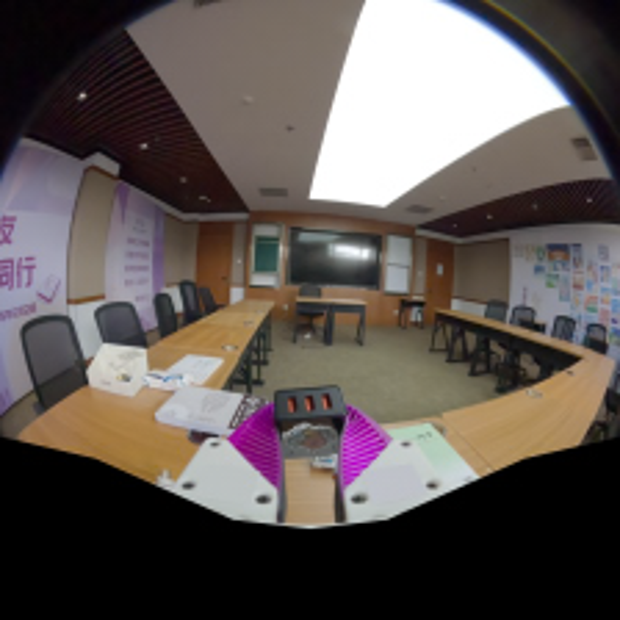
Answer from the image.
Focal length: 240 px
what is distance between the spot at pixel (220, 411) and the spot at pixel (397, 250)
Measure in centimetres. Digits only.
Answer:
610.7
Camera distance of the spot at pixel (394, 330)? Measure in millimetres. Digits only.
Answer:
5520
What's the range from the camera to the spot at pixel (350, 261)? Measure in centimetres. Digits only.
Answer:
575.0
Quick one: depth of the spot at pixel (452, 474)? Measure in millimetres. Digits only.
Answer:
341
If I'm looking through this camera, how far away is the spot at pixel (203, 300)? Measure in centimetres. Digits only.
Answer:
323.6
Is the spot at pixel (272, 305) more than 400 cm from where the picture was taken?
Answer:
No.
